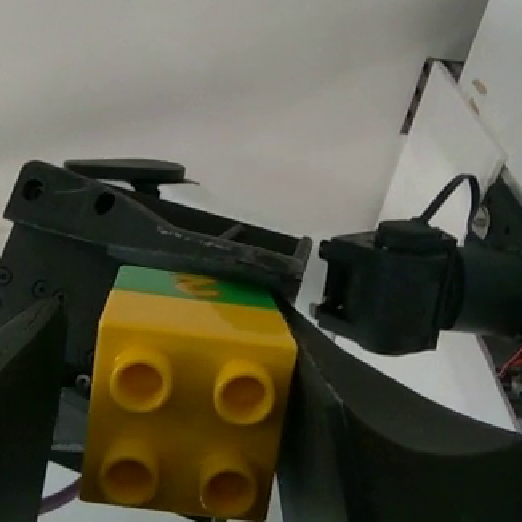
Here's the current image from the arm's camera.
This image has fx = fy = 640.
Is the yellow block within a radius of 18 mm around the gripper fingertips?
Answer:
No.
